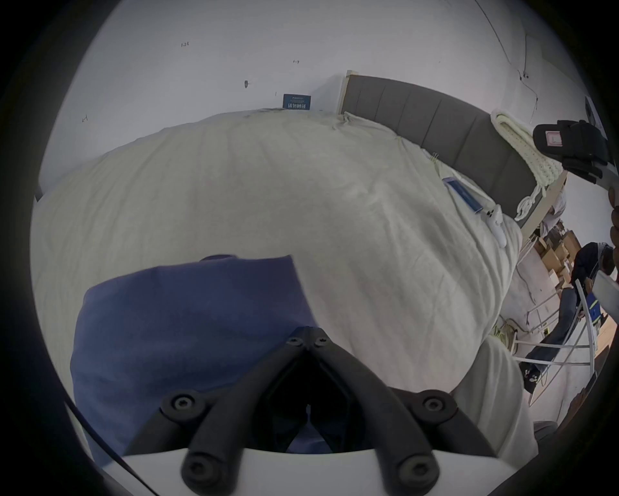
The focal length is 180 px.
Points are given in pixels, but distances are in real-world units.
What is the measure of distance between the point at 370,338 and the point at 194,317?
15.1cm

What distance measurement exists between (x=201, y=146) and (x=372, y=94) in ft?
2.789

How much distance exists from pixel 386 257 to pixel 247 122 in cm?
67.0

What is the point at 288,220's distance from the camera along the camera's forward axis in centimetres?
22.9

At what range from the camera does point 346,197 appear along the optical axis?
0.283m

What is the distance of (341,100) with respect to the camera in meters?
0.893

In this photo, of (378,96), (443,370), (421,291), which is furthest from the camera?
(378,96)

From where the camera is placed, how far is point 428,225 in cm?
27.6

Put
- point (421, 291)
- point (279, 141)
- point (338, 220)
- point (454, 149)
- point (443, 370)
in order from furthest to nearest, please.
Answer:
1. point (454, 149)
2. point (279, 141)
3. point (338, 220)
4. point (421, 291)
5. point (443, 370)

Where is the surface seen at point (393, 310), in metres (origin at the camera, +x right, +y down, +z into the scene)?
(0.086, 0.064, 0.170)

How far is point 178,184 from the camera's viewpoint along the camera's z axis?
0.801 ft

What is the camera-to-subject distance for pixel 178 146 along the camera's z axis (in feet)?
1.184

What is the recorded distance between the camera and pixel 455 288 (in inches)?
7.79

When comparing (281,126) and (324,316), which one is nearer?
(324,316)

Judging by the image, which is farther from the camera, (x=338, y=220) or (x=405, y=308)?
(x=338, y=220)

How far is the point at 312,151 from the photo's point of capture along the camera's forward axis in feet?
1.284

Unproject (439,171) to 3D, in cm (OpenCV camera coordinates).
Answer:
(42.7, -25.6, 47.2)

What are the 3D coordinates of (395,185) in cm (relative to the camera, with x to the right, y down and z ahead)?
(17.9, -13.4, 34.5)

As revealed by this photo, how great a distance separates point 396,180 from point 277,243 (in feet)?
1.018

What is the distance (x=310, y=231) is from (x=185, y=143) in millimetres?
463

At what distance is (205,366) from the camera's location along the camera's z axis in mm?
99

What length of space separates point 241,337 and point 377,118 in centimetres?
99.6

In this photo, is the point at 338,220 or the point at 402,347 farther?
the point at 338,220
